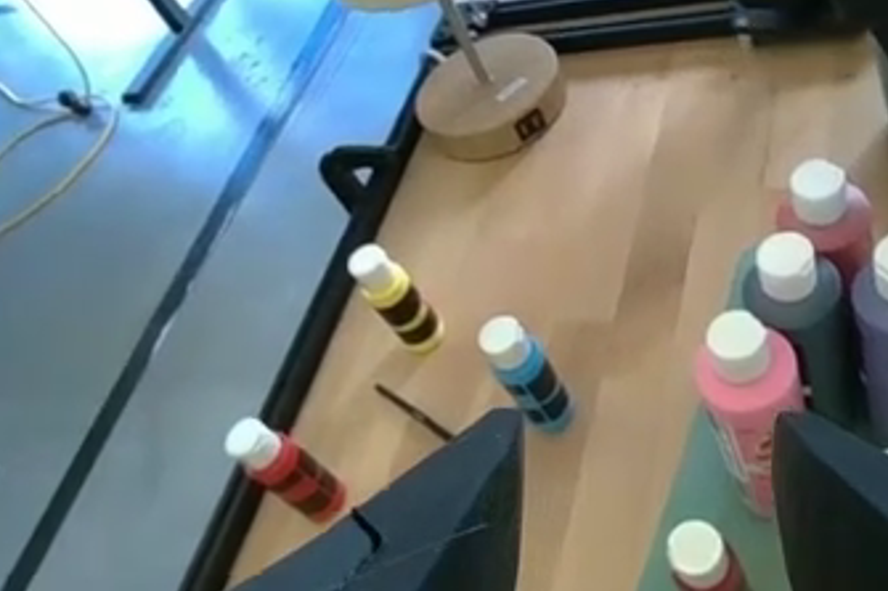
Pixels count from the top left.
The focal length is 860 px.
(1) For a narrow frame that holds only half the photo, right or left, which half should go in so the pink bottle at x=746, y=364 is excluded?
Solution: left
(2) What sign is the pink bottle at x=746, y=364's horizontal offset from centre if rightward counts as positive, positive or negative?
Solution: positive
